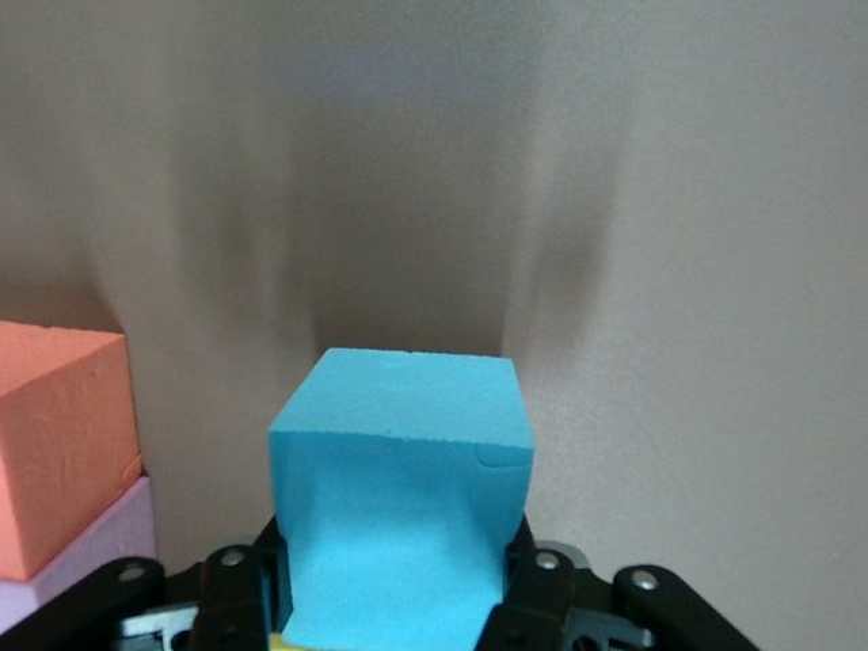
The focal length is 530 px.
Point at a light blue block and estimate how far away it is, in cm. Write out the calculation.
Pixel: (402, 450)
Edges: (275, 499), (524, 499)
Size in the image = 524 - 275 = 249 px
Physical size ~ 5.7 cm
Distance from the camera = focal length * physical size / size in the image = 530 * 5.7 / 249 = 12.1 cm
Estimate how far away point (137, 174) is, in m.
0.180
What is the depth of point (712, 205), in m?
0.168
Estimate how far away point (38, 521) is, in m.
0.166
